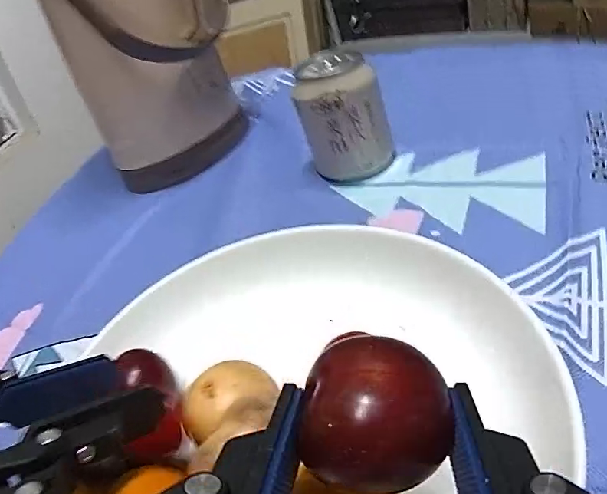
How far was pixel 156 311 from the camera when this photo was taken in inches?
10.65

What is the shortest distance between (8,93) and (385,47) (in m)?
1.17

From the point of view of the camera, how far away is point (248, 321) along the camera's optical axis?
26.5cm

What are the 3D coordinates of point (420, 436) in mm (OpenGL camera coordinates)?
(25, -42, -96)

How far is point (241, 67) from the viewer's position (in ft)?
4.59

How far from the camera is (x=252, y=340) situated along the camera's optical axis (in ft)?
0.84

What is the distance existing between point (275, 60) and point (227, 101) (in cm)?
93.7

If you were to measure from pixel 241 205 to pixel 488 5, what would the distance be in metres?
1.10

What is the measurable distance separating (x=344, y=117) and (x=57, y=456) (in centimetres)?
27.9

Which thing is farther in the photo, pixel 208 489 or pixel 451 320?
pixel 451 320

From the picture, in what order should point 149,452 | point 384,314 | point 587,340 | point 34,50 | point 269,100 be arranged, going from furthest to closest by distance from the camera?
1. point 34,50
2. point 269,100
3. point 384,314
4. point 587,340
5. point 149,452

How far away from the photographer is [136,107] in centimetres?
42.3

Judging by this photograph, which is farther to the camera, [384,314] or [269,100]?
[269,100]

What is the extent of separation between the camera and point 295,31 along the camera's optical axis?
126.1cm

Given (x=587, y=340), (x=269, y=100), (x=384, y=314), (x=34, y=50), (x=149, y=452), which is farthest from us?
(x=34, y=50)

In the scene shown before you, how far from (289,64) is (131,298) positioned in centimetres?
112.4

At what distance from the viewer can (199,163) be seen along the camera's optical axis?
468mm

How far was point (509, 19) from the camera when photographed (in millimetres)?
1100

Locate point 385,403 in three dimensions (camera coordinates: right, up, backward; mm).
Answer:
(17, -34, -97)

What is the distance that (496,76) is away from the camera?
43.1 centimetres

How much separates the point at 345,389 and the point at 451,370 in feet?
0.38

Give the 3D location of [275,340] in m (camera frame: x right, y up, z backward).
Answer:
(-0.016, -0.050, -0.251)

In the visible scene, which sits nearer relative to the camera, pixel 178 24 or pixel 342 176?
pixel 342 176
